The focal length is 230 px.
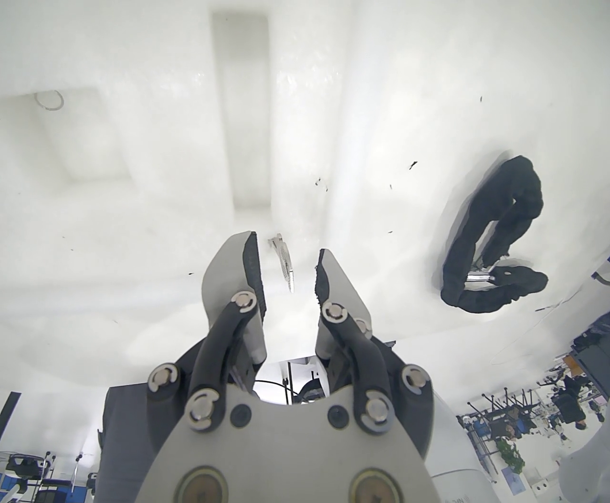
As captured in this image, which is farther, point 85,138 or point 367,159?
point 367,159

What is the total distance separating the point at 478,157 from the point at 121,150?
0.244 meters

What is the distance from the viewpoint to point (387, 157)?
0.163 m

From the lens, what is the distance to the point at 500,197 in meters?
0.184

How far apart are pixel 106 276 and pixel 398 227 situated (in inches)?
9.84

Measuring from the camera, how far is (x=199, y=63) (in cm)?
10.0

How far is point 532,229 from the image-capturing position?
0.252m

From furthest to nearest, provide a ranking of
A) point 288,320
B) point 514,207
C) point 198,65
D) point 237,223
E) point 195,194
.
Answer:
point 288,320, point 514,207, point 237,223, point 195,194, point 198,65

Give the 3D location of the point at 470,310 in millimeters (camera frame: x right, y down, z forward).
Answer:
(214, 76, 297)

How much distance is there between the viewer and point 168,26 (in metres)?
0.090

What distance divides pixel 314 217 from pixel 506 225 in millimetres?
187

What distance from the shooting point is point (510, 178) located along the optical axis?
0.176 metres

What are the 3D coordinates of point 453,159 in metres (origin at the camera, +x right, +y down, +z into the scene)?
(0.112, -0.070, 0.174)

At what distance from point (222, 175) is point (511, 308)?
1.622 ft

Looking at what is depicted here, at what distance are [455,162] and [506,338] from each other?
305.1cm

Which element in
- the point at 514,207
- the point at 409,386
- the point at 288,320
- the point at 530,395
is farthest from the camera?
the point at 530,395

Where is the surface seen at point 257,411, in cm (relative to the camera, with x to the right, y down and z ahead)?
(-1.3, 4.3, 6.0)

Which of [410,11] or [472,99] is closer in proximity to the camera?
[410,11]

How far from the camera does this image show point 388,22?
0.112 meters

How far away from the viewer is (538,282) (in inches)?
11.09

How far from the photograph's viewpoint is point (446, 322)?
36.6 centimetres

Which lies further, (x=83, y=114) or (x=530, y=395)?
(x=530, y=395)

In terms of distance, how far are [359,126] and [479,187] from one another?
130 mm
